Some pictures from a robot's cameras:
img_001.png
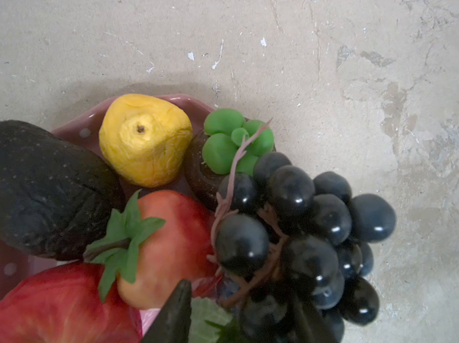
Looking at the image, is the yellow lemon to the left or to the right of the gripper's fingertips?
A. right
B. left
B.
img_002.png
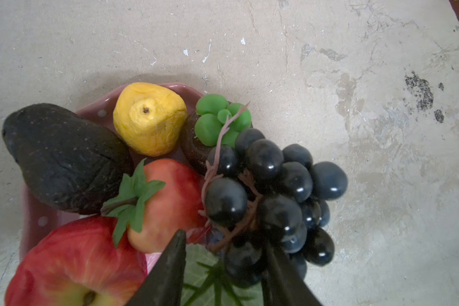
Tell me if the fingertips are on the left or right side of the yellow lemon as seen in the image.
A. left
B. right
B.
